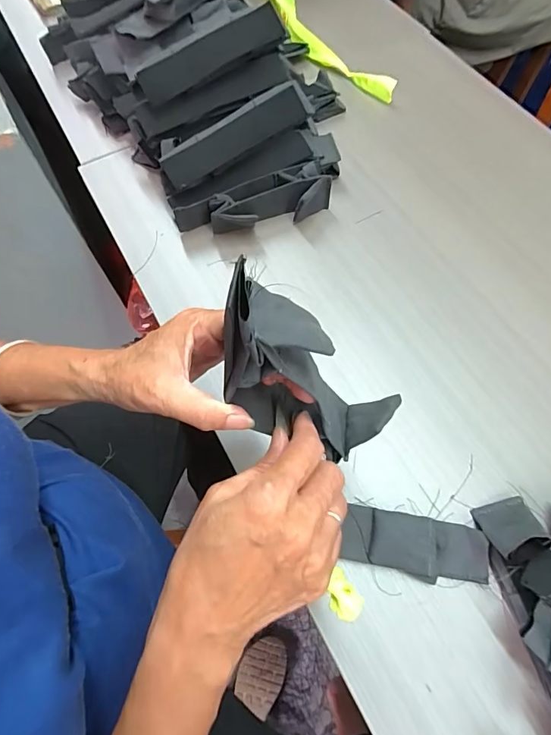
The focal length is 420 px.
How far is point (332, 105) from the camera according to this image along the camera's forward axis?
1.947 ft

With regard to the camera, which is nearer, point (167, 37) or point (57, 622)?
point (57, 622)

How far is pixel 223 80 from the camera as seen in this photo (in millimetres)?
503

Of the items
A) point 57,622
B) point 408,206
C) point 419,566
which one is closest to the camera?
point 57,622

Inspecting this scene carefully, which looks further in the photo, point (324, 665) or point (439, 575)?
point (324, 665)

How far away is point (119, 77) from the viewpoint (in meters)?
0.54

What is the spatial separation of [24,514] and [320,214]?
453 millimetres

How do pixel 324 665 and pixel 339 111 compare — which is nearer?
pixel 339 111

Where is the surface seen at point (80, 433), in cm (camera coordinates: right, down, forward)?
(-23.7, 8.0, 51.2)

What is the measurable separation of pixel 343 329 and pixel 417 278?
0.365 feet

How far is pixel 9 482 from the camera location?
0.725 ft

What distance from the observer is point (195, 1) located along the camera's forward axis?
52.7 cm

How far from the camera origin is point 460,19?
3.365 ft

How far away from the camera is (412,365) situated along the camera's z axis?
45.0 cm

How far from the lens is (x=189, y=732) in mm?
209

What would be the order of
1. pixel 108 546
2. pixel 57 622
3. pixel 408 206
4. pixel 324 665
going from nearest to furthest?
pixel 57 622, pixel 108 546, pixel 408 206, pixel 324 665

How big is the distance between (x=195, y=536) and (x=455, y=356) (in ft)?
1.13

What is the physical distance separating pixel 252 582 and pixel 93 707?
0.14 meters

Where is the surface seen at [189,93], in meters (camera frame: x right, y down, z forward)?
(-0.101, -0.320, 0.492)

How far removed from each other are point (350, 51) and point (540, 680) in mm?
848

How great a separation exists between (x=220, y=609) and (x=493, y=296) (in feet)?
1.41

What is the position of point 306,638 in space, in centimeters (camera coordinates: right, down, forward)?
(7.0, 61.1, 95.5)

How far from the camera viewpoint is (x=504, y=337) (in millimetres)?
460
